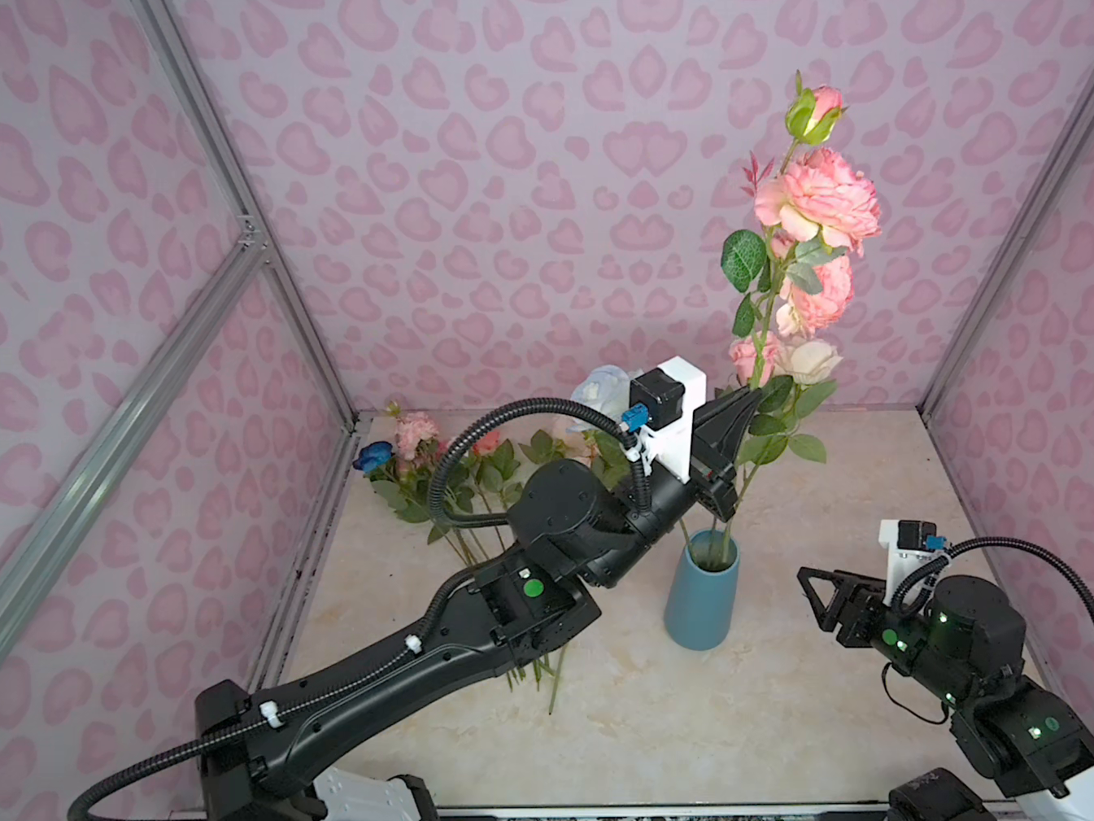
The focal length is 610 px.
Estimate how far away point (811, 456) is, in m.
0.728
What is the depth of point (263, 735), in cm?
40.1
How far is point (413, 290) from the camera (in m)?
1.059
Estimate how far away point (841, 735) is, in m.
0.841
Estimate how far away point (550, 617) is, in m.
0.455
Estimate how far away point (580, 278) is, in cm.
104.9
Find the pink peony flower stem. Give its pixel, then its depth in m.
(414, 429), 1.046 m
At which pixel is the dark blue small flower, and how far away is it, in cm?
(376, 456), 107.0 cm
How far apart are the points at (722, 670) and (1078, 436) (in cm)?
62.6
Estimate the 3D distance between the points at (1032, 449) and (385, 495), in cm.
107.7
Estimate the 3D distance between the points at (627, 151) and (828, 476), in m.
0.650
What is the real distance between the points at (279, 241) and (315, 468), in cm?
41.3
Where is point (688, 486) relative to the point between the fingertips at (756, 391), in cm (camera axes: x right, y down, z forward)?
-6.2, 7.8, -3.4
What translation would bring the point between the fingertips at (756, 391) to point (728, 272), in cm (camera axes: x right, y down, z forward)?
-4.5, -6.8, -10.5
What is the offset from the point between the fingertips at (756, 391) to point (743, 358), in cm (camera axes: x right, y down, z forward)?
2.2, -5.4, 15.2
